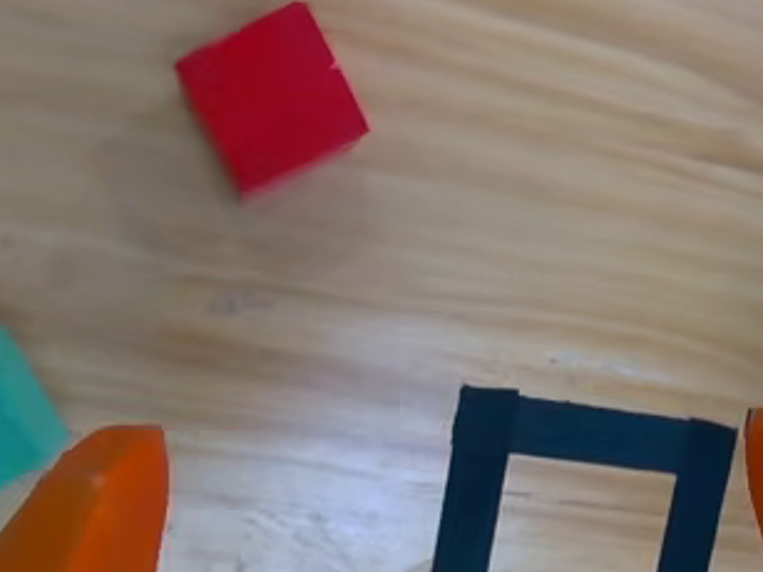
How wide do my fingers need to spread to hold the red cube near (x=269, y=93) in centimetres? 4.0 centimetres
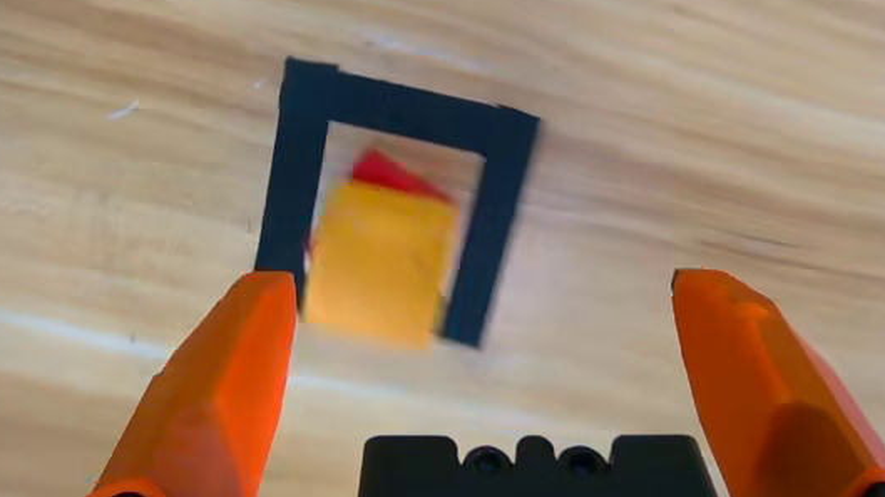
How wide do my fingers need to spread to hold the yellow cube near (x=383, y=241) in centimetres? 3.9 centimetres
